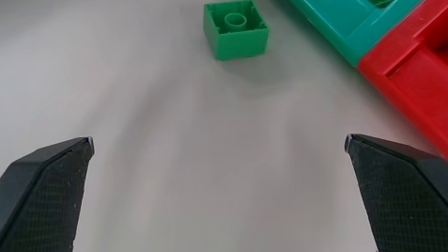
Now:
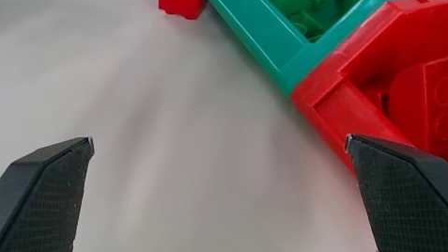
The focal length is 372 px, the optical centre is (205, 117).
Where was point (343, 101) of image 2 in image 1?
[419, 67]
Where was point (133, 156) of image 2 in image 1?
[198, 131]
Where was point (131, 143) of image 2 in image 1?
[193, 118]
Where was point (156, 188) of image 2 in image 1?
[224, 162]
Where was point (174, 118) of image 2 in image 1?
[234, 92]
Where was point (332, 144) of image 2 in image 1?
[406, 113]
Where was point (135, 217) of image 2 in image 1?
[206, 191]
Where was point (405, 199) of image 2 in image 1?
on the gripper
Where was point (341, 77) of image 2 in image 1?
[417, 43]
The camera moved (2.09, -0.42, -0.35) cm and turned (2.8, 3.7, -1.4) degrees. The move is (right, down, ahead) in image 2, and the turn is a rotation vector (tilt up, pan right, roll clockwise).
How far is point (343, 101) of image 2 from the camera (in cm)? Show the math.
In image 1: (419, 67)
Lens distortion: small
With the camera's turn undone = (419, 67) rotated by (-2.8, -3.7, 1.4) degrees = (388, 92)
Disparity in x = 388 − 343 = 45 px
Pixels from centre = 388 − 205 = 183 px
Depth = (focal length × move right − pixels from centre × move ahead) ÷ disparity = (372 × 2.09 − 183 × (-0.35)) ÷ 45 = (777.48 − (-64.05)) ÷ 45 = 841.53 ÷ 45 = 18.7 cm
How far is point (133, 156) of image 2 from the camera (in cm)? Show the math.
In image 1: (198, 131)
Lens distortion: small
With the camera's turn undone = (198, 131) rotated by (-2.8, -3.7, 1.4) degrees = (173, 149)
Disparity in x = 173 − 133 = 40 px
Pixels from centre = 173 − 205 = -32 px
Depth = (focal length × move right − pixels from centre × move ahead) ÷ disparity = (372 × 2.09 − (-32) × (-0.35)) ÷ 40 = (777.48 − 11.2) ÷ 40 = 766.28 ÷ 40 = 19.2 cm
